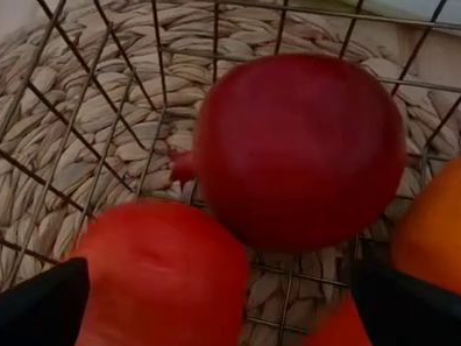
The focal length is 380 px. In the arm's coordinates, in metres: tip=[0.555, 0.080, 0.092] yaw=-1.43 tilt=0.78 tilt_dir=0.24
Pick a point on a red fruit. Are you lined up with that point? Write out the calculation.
Red fruit: pixel (150, 296)
Where the gripper would land, going straight down: (229, 293)
Error right in the picture ≈ -0.025 m
Error up in the picture ≈ -0.003 m
Picture right, in the arm's axes = (cos(yaw), sin(yaw)) = (cos(-1.43), sin(-1.43)) = (0.140, -0.990)
Picture up, in the arm's axes = (-sin(yaw), cos(yaw)) = (0.990, 0.140)
Move = error right × picture right + error up × picture up = -0.025 × (0.140, -0.990) + (-0.003) × (0.990, 0.140) = (-0.006, 0.024) m
New position = tip + move = (0.555, 0.080) + (-0.006, 0.024) = (0.549, 0.104) m
Length of the move = √((-0.006)² + 0.024²) = 0.025 m
Lined up (within 0.02 m)? 0.025 ≥ 0.02, so no
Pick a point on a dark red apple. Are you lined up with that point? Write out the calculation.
Dark red apple: pixel (298, 148)
Where the gripper would land, going straight down: (229, 293)
Error right in the picture ≈ 0.025 m
Error up in the picture ≈ 0.041 m
Picture right, in the arm's axes = (cos(yaw), sin(yaw)) = (cos(-1.43), sin(-1.43)) = (0.140, -0.990)
Picture up, in the arm's axes = (-sin(yaw), cos(yaw)) = (0.990, 0.140)
Move = error right × picture right + error up × picture up = 0.025 × (0.140, -0.990) + 0.041 × (0.990, 0.140) = (0.044, -0.019) m
New position = tip + move = (0.555, 0.080) + (0.044, -0.019) = (0.599, 0.061) m
Length of the move = √(0.044² + (-0.019)²) = 0.048 m
Lined up (within 0.02 m)? 0.048 ≥ 0.02, so no
